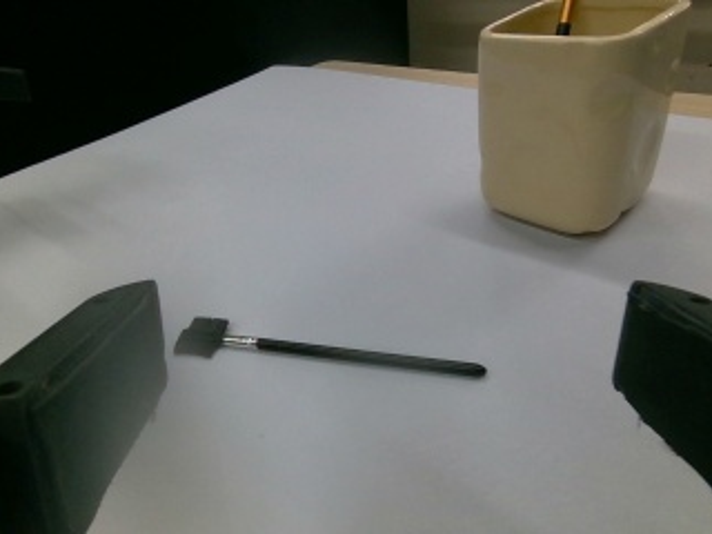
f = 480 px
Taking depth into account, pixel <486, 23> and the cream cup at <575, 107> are 1.530 meters apart.
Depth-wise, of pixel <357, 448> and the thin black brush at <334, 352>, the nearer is pixel <357, 448>.
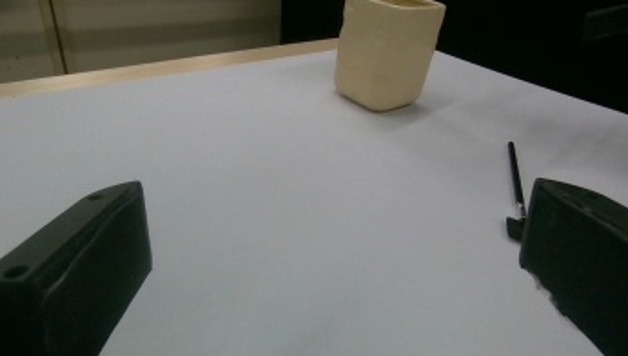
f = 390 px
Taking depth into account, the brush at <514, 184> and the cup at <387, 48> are 0.170 meters apart.
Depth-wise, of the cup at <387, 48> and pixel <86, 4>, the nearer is the cup at <387, 48>.
